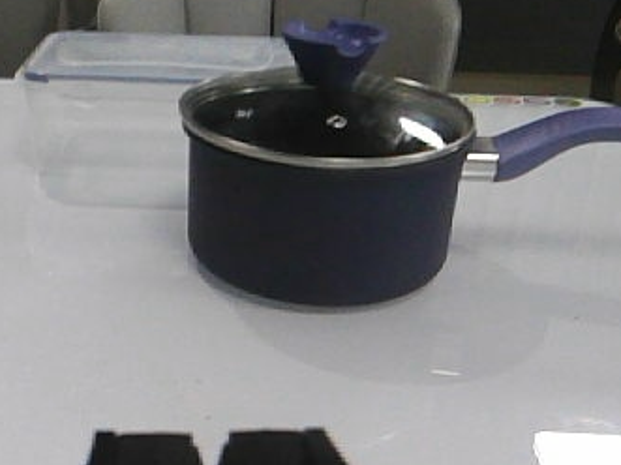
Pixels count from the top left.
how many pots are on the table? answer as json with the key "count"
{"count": 1}
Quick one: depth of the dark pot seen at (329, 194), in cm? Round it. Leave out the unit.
49
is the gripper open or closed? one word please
open
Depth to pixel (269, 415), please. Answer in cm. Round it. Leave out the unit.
43
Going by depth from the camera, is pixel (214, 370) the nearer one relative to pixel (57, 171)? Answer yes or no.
Yes
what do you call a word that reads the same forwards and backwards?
it's called a palindrome.
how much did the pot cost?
i can't tell what it cost from a photo.
